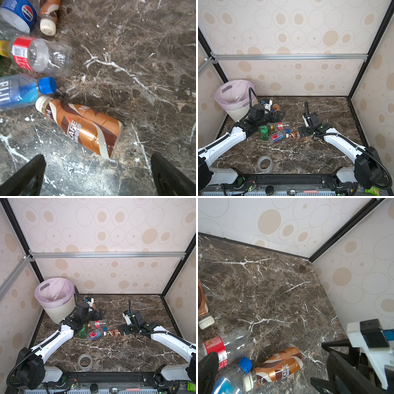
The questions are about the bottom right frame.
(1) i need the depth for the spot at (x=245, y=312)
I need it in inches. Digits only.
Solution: 12.5
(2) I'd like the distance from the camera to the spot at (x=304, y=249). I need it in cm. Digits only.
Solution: 71.8
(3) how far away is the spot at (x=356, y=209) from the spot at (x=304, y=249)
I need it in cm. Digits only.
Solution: 28.9
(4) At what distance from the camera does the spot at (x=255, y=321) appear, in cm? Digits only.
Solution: 32.9
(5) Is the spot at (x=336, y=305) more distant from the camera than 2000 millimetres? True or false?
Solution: False.
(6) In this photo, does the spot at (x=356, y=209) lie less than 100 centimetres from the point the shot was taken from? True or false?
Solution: True.
